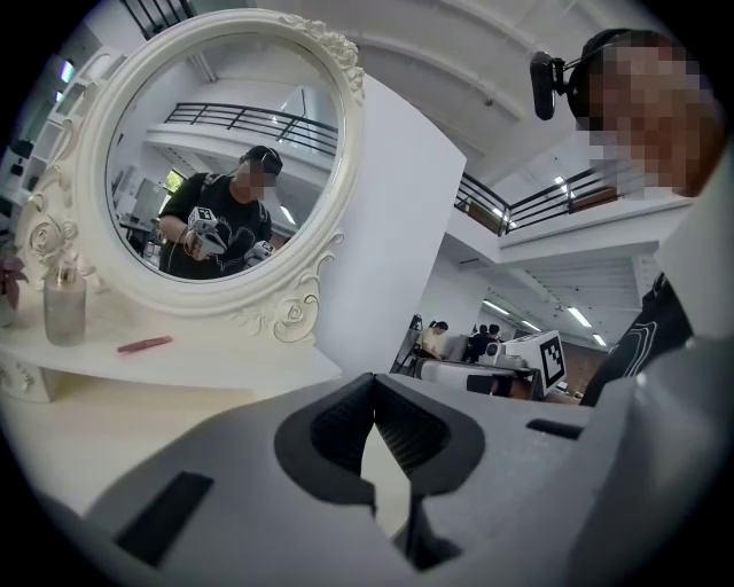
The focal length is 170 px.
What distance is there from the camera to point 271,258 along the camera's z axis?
32.4cm

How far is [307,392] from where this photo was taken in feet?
0.25

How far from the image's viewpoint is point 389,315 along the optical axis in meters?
0.75

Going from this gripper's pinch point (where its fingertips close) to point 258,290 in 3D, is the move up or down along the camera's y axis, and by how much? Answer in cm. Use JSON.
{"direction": "up", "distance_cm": 5.4}

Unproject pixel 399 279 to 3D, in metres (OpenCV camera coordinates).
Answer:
(0.136, -0.051, 0.748)

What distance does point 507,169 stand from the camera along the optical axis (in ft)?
10.18

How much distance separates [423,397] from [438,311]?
3994mm

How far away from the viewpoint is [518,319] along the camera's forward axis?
456.9cm

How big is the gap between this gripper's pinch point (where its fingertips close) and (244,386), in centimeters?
25.0

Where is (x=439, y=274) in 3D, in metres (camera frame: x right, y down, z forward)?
(1.618, -0.369, 3.764)

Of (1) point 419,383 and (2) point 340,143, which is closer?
(1) point 419,383

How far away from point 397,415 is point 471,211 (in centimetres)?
363.7

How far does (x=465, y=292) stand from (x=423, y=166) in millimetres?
3806

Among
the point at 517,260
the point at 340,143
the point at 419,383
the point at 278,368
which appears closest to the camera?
the point at 419,383

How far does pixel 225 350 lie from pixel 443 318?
4027 millimetres

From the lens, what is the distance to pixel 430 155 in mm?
755

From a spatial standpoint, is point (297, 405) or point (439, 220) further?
point (439, 220)

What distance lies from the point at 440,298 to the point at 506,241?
1811 mm

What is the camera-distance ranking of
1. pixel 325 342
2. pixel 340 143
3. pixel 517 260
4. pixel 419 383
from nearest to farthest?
pixel 419 383, pixel 340 143, pixel 325 342, pixel 517 260

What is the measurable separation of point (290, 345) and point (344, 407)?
1.274 feet

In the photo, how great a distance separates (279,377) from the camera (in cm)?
28.3

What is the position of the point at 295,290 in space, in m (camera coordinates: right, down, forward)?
(-0.172, 0.000, 0.387)

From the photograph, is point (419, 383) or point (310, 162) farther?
point (310, 162)

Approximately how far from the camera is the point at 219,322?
267 millimetres

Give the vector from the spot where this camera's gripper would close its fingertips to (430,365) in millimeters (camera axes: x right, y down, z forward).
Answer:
(56, 24, 56)

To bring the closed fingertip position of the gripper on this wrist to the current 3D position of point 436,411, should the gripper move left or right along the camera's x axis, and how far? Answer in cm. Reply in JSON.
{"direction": "right", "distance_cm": 1.9}

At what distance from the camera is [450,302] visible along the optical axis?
12.451 feet
